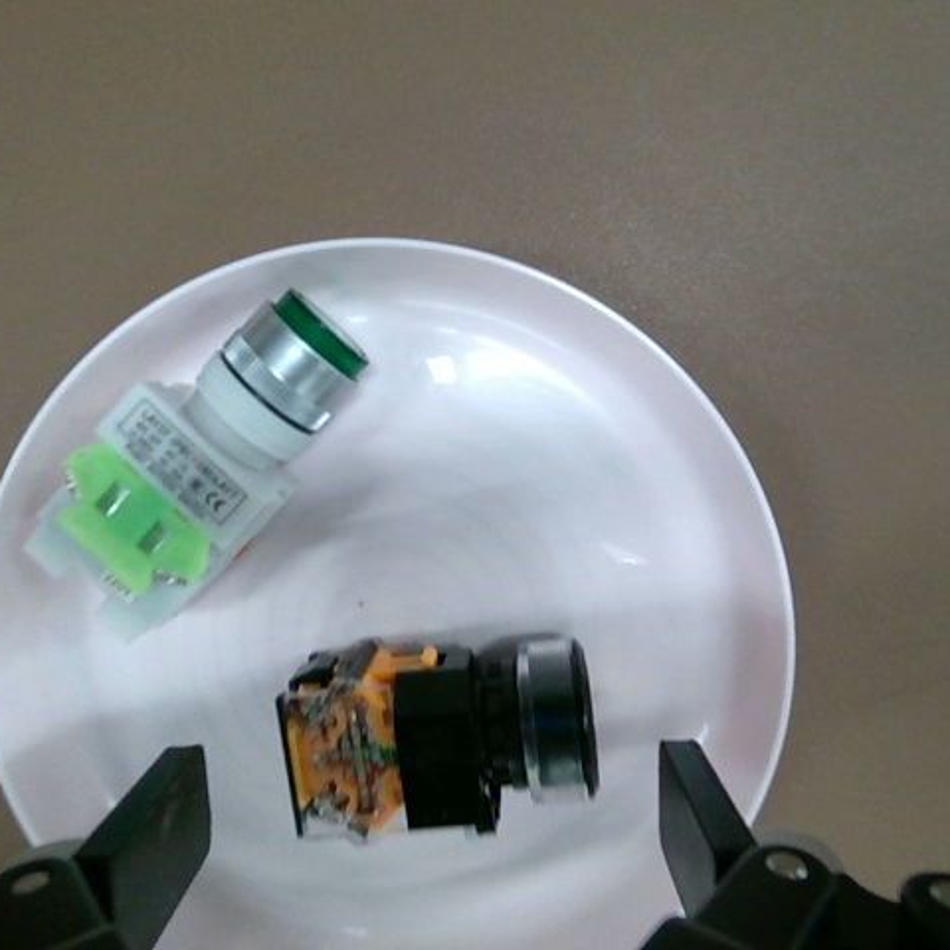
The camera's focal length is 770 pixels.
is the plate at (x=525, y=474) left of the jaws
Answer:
No.
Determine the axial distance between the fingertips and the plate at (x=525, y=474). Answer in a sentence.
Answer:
Ignoring sideways offset, the plate at (x=525, y=474) is ahead of the fingertips along the approach axis by 0.025 m.
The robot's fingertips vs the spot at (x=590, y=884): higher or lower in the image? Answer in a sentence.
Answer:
The robot's fingertips are higher in the image.
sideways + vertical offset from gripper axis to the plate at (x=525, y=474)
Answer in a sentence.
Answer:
The in-plane displacement from the gripper axis to the plate at (x=525, y=474) amounts to 0.021 m right and 0.058 m up.
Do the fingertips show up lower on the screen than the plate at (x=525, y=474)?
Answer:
Yes.
